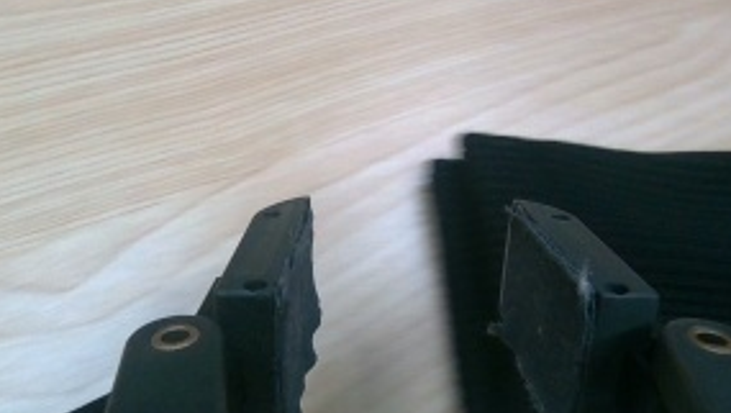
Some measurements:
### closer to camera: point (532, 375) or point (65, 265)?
point (532, 375)

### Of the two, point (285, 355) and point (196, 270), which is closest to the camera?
point (285, 355)

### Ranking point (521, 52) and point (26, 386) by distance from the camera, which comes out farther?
point (521, 52)

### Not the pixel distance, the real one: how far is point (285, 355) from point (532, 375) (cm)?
4.1

